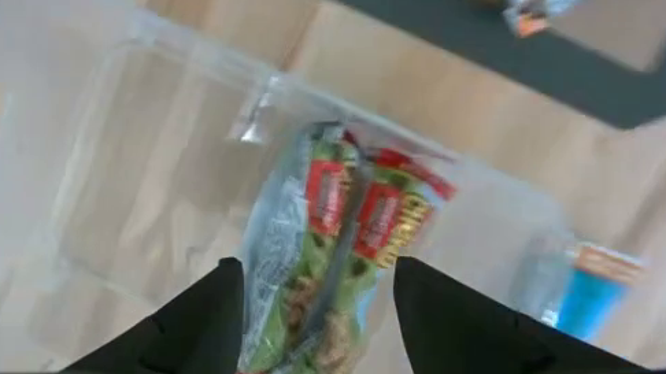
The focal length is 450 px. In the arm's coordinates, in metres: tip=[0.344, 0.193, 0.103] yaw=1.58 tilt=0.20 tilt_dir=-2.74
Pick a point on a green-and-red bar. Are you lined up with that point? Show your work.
Green-and-red bar: at (340, 270)
Spot straight below the gripper: (326, 219)
Gap right in the image ≈ 0.007 m
Gap up in the image ≈ -0.022 m
Image right, in the arm's axes = (cos(yaw), sin(yaw)) = (cos(1.58), sin(1.58)) = (-0.009, 1.000)
Image up, in the arm's axes = (-sin(yaw), cos(yaw)) = (-1.000, -0.009)
Move = gap right × image right + gap up × image up = 0.007 × (-0.009, 1.000) + (-0.022) × (-1.000, -0.009) = (0.022, 0.007) m
Goal = tip + move = (0.344, 0.193) + (0.022, 0.007) = (0.366, 0.200) m
Distance to move = √(0.022² + 0.007²) = 0.023 m
Lined up (within 0.02 m)? 0.023 ≥ 0.02, so no
